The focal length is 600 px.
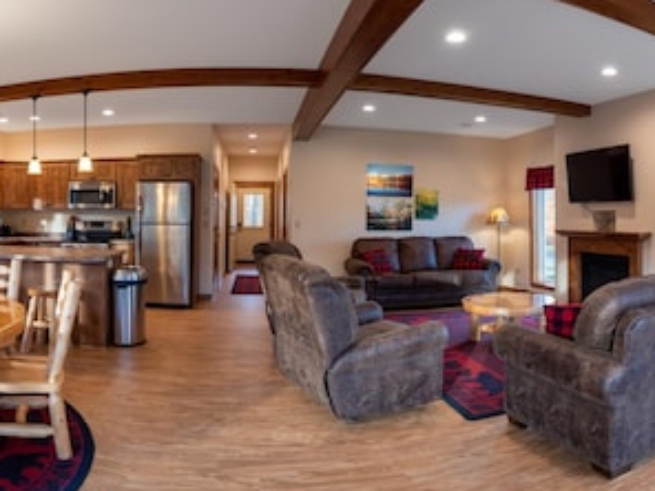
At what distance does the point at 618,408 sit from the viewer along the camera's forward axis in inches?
111

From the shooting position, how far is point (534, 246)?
8.78 metres

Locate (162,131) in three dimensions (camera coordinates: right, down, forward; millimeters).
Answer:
(-2159, -1481, 7612)

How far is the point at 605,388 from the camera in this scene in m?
2.80

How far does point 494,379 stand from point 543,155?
197 inches

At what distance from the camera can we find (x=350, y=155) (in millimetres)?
8270

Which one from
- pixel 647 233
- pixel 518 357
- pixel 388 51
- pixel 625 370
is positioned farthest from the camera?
pixel 647 233

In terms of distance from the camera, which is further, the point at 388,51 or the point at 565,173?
the point at 565,173

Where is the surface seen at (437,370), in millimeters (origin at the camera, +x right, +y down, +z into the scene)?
(645, 758, 3750)

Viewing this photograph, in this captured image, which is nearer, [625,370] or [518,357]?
[625,370]

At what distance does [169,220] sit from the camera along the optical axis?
7.08 m

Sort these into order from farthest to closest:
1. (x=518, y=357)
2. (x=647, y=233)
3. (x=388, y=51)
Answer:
1. (x=647, y=233)
2. (x=388, y=51)
3. (x=518, y=357)

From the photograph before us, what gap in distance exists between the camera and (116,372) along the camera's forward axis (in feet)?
13.8

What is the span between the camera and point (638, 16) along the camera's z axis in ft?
12.2

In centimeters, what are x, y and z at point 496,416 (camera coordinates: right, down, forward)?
(95, 99, 360)

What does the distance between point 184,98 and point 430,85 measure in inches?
96.8

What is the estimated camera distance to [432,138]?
8.74m

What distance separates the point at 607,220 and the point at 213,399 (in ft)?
16.5

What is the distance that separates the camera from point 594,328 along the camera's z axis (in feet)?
9.85

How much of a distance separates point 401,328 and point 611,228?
407cm

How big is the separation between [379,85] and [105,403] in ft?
11.5

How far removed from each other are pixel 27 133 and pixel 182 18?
5136 mm

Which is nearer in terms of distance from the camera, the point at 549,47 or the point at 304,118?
the point at 549,47
